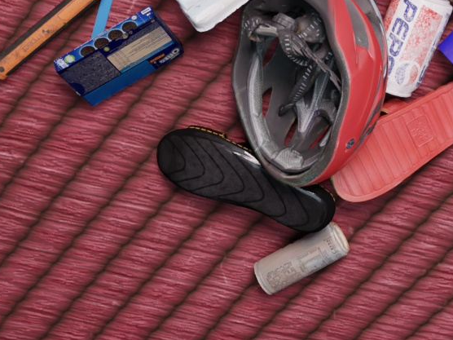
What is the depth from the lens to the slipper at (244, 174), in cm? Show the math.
Edges: (157, 146), (335, 209)
Physical size across the line of sight ≈ 26.5 cm
Apparent size = √((335 − 157)² + (209 − 146)²) = 189 px
Focal length ≈ 750 px
Depth = focal length × physical size / apparent size = 750 × 26.5 / 189 = 105.2 cm
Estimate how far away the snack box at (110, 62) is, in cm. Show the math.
Edges: (70, 85), (169, 28)
Physical size across the line of sight ≈ 15.2 cm
Apparent size = √((169 − 70)² + (85 − 28)²) = 114 px
Depth = focal length × physical size / apparent size = 750 × 15.2 / 114 = 100.0 cm
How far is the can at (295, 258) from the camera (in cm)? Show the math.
Edges: (257, 281), (344, 235)
Physical size across the line of sight ≈ 14.5 cm
Apparent size = √((344 − 257)² + (281 − 235)²) = 98 px
Depth = focal length × physical size / apparent size = 750 × 14.5 / 98 = 111.0 cm
